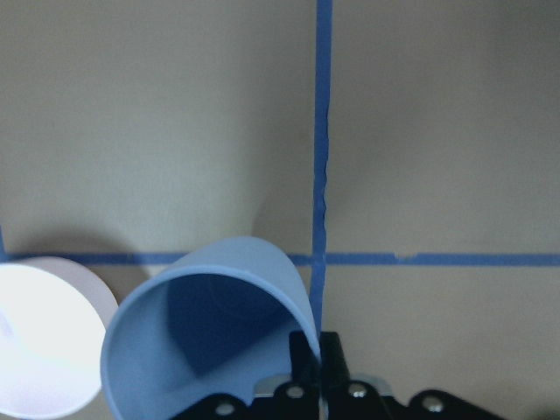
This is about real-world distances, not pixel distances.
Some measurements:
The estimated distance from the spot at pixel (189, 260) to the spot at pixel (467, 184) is twenty centimetres.
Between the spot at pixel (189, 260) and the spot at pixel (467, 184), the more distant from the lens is the spot at pixel (467, 184).
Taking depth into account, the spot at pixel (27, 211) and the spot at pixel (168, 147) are twelve centimetres apart.
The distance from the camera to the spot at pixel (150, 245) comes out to thirty centimetres.
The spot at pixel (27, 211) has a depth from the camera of twenty-nine centimetres.
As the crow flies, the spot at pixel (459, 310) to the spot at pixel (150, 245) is twenty-three centimetres.
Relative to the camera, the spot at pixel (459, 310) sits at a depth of thirty centimetres.
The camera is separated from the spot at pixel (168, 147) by twenty-eight centimetres.
